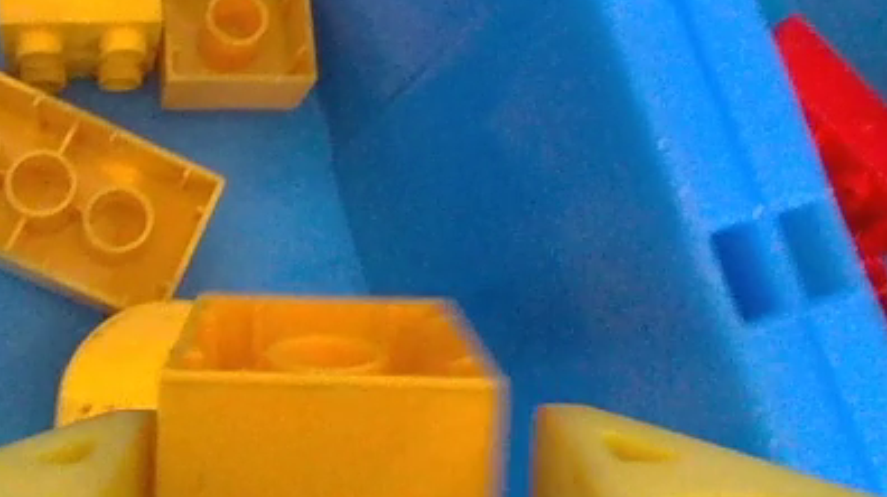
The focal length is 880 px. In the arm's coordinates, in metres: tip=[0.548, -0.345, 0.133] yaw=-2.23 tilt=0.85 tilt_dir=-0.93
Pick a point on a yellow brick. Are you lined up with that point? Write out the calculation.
Yellow brick: pixel (323, 486)
Where the gripper would land if lowered vertically: (345, 457)
Gap right in the image ~ -0.007 m
Gap up in the image ~ -0.003 m
Image right, in the arm's axes = (cos(yaw), sin(yaw)) = (cos(-2.23), sin(-2.23)) = (-0.612, -0.790)
Image up, in the arm's axes = (-sin(yaw), cos(yaw)) = (0.790, -0.612)
Move = gap right * image right + gap up * image up = -0.007 * (-0.612, -0.790) + (-0.003) * (0.790, -0.612) = (0.002, 0.007) m
New position = tip + move = (0.548, -0.345) + (0.002, 0.007) = (0.550, -0.338) m
Distance to move = sqrt(0.002**2 + 0.007**2) = 0.007 m
Lined up (within 0.02 m)? 0.007 < 0.02, so yes
